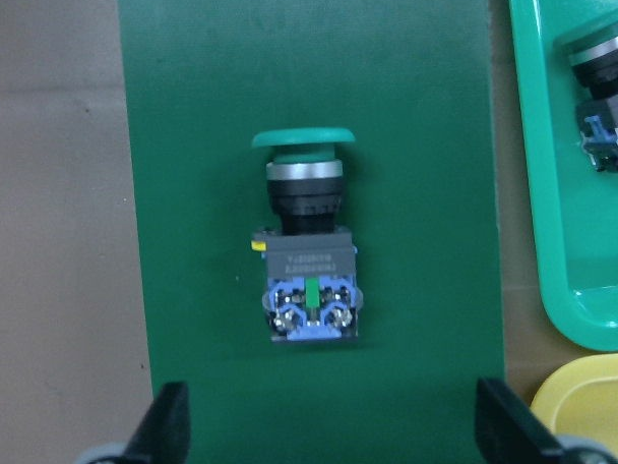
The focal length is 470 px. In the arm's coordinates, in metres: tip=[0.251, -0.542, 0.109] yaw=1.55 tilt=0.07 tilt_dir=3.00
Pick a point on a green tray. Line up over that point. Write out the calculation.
Green tray: pixel (573, 197)
Spot straight below the gripper: (323, 358)
Gap right in the image ≈ 0.145 m
Gap up in the image ≈ 0.068 m
Image right, in the arm's axes = (cos(yaw), sin(yaw)) = (cos(1.55), sin(1.55)) = (0.021, 1.000)
Image up, in the arm's axes = (-sin(yaw), cos(yaw)) = (-1.000, 0.021)
Move = gap right * image right + gap up * image up = 0.145 * (0.021, 1.000) + 0.068 * (-1.000, 0.021) = (-0.065, 0.146) m
New position = tip + move = (0.251, -0.542) + (-0.065, 0.146) = (0.186, -0.396) m
Length of the move = sqrt((-0.065)^2 + 0.146^2) = 0.160 m
Lined up before the move (within 0.02 m)? 0.160 >= 0.02, so no
